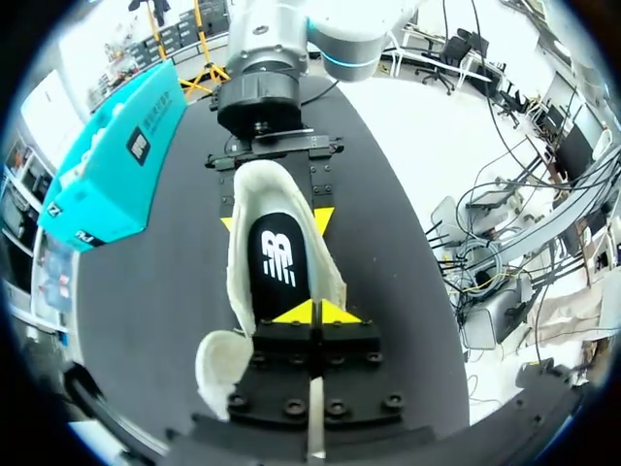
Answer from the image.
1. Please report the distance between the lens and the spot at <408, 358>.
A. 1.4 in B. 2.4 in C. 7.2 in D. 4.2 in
C.
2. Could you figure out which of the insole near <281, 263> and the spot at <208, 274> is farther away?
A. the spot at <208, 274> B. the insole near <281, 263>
A.
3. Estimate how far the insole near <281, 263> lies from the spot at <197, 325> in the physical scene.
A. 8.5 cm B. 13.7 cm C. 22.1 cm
B.
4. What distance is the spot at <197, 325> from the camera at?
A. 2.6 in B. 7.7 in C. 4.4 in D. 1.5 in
B.
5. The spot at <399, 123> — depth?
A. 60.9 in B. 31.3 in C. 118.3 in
A.
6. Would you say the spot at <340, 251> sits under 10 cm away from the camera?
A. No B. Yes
A.
